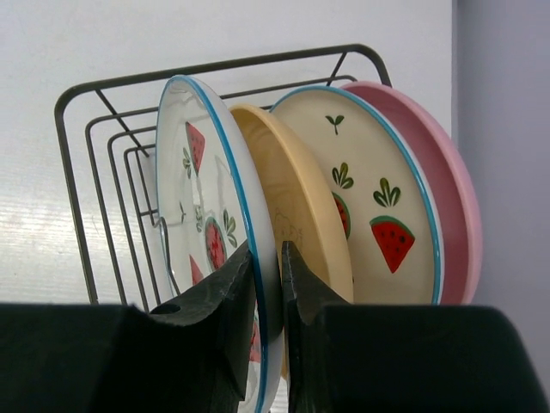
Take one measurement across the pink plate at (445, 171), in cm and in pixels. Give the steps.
Real size ≈ 12.7 cm
Opposite edges: (384, 85), (476, 285)
Size in the image = √((476 − 384)² + (285 − 85)²) = 220 px
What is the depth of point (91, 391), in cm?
3.0
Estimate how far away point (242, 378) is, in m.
0.10
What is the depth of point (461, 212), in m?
0.17
